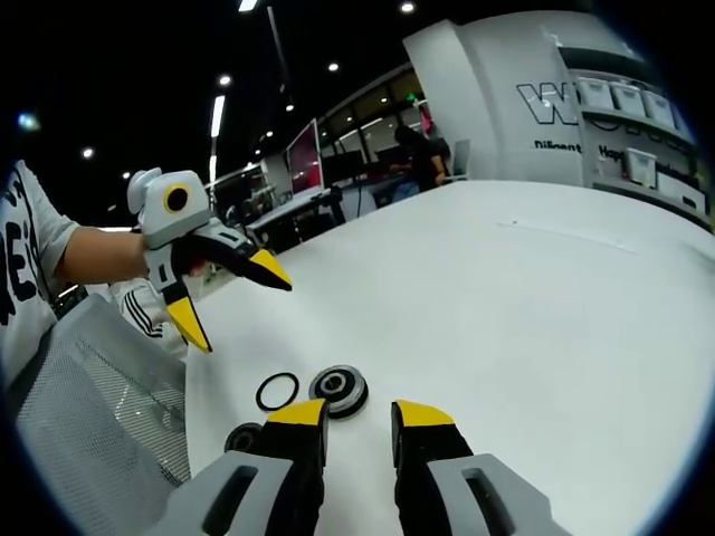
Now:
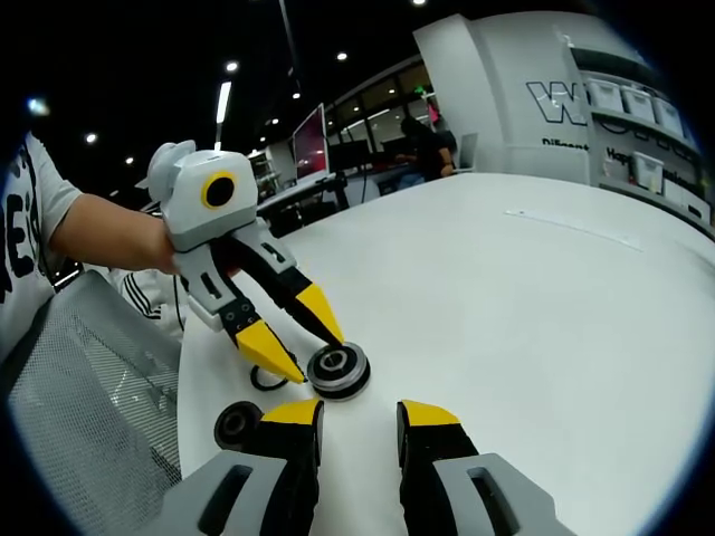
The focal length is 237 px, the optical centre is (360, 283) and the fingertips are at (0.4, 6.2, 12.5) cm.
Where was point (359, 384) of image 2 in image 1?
[358, 405]
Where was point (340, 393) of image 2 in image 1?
[340, 414]
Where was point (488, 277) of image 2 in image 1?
[481, 293]
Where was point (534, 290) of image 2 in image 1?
[527, 304]
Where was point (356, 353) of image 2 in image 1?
[354, 375]
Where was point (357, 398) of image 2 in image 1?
[357, 416]
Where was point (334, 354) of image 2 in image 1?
[333, 377]
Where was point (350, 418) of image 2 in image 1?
[351, 434]
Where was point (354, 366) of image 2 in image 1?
[353, 388]
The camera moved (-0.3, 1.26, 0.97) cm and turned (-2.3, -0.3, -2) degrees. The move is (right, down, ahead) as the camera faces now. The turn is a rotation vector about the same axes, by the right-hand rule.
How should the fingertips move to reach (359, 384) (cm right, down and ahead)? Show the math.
Match in image 1: (358, 405)
Lens distortion: small
With the camera's turn undone = (358, 405) rotated by (2.3, 0.3, 2) degrees = (355, 393)
Disparity in y = 393 - 384 = 9 px, too small to triangulate
Depth by eye ≈ 14.3 cm
Right of the camera ≈ -0.1 cm
Down from the camera ≈ 6.6 cm
From the fingertips = (right, down, depth) - fingertips = (-0.1, 6.6, 14.3) - (0.4, 6.2, 12.5) = (-0.5, 0.4, 1.8) cm
Between the fingers? no
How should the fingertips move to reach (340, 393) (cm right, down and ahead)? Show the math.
Match in image 1: (340, 414)
Lens distortion: too large to triangulate
Depth by eye ≈ 14.2 cm
Right of the camera ≈ -1.3 cm
Down from the camera ≈ 7.2 cm
From the fingertips = (right, down, depth) - fingertips = (-1.3, 7.2, 14.2) - (0.4, 6.2, 12.5) = (-1.7, 1.0, 1.7) cm
Between the fingers? no
